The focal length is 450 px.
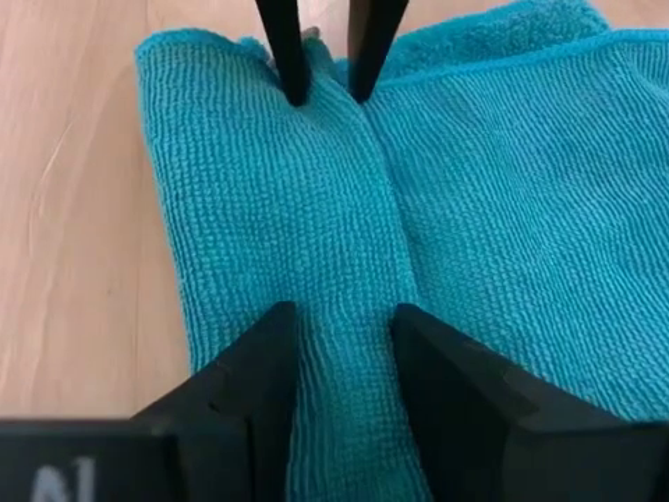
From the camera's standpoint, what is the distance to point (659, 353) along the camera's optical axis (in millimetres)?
116

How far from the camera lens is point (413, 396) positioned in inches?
3.61

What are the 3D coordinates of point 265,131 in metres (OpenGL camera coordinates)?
(-0.019, 0.033, -0.123)

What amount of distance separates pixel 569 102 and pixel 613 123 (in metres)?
0.015

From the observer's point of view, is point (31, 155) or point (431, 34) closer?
point (31, 155)

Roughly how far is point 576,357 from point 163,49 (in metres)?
0.136

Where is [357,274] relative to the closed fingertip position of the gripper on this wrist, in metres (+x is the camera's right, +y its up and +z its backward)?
(0.002, 0.013, -0.001)

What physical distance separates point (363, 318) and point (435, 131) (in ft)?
0.212

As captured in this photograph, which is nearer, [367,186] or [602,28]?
[367,186]

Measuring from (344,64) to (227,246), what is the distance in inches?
2.90

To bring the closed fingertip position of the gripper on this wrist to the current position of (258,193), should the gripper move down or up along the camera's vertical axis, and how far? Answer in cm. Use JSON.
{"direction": "up", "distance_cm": 3.4}

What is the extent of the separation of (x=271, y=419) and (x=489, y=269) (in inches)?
2.78

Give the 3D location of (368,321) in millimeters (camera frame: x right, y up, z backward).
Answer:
(8, -17, -107)

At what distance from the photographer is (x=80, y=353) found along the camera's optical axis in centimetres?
10.4

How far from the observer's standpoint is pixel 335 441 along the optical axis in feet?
0.316

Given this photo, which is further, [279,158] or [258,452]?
[279,158]

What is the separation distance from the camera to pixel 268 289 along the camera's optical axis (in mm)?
107

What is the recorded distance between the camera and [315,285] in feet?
0.357

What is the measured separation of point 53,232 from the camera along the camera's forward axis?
11.6cm

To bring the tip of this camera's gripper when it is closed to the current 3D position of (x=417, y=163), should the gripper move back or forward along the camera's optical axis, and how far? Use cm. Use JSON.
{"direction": "forward", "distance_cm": 2.2}

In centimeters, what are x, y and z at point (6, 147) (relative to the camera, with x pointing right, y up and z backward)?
(-9.5, 3.0, -12.5)

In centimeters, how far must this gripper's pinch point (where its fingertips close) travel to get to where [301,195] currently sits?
3.6

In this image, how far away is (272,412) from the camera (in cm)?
7.7

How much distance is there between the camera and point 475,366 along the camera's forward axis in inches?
2.88

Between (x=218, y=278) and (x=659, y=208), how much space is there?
126 mm

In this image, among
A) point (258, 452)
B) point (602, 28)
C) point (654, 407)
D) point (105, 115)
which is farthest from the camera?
point (602, 28)

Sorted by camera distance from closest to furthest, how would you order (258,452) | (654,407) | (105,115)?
(258,452), (654,407), (105,115)
